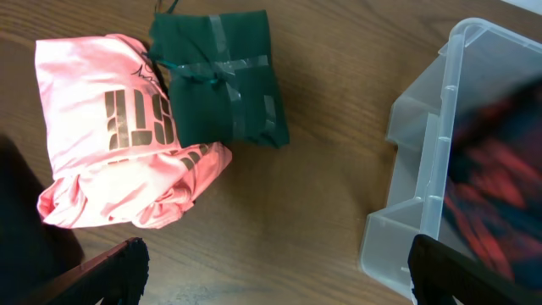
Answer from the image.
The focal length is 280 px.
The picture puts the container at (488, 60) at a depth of 288 millimeters.
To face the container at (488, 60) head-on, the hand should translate 228 millimeters right and 33 millimeters up.
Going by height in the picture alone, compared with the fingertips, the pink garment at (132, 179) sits higher.
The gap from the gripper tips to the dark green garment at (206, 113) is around 209 millimeters.
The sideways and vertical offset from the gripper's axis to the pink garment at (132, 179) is 135 millimeters left and 66 millimeters down.
